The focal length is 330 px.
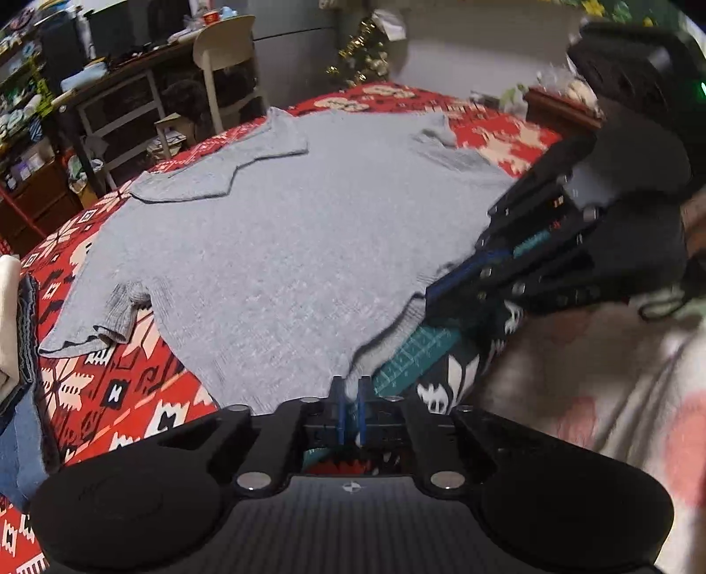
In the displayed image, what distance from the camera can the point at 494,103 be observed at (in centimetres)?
108.6

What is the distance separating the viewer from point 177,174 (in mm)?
378

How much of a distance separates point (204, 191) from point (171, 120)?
94.8 cm

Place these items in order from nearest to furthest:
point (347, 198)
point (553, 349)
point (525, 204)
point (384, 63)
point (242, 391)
point (525, 204), point (242, 391), point (553, 349), point (347, 198), point (384, 63)

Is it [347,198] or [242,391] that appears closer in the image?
[242,391]

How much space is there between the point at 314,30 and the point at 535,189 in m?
1.839

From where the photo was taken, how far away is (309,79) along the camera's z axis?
1.488m

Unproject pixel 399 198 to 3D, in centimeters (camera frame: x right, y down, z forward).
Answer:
(4.5, -10.4, 29.9)

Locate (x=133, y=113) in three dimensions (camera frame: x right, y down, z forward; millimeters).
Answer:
(-1188, -1052, 1247)

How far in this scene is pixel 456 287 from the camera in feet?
0.586

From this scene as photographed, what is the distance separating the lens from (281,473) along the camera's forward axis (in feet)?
0.207

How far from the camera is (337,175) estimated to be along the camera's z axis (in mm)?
336

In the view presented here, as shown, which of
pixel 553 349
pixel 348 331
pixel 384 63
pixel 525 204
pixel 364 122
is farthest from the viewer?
pixel 384 63

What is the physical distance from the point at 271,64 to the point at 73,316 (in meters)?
1.652

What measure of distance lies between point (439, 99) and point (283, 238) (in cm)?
50.1

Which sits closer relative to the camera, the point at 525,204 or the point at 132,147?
the point at 525,204

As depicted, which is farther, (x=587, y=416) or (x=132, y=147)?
(x=132, y=147)

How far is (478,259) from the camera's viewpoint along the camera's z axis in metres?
0.170

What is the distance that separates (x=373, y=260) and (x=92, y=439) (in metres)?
0.253

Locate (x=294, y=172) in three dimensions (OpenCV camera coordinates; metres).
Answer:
(-0.067, -0.156, 0.353)

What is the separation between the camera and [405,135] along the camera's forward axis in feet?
1.303

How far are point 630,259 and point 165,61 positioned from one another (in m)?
2.003

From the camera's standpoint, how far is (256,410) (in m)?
0.176
